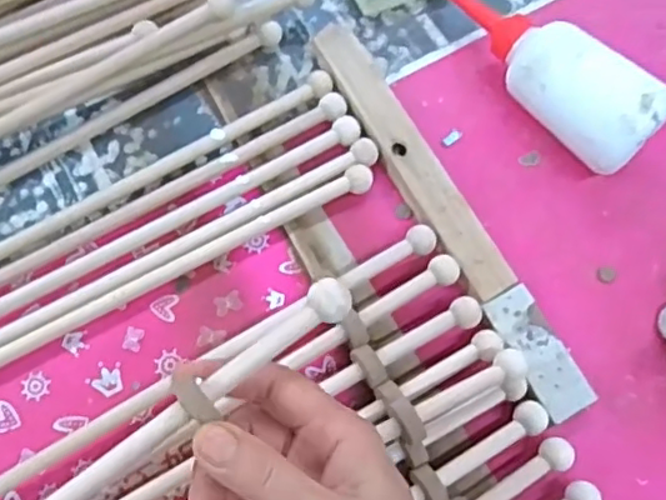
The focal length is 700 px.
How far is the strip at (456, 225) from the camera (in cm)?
45.2
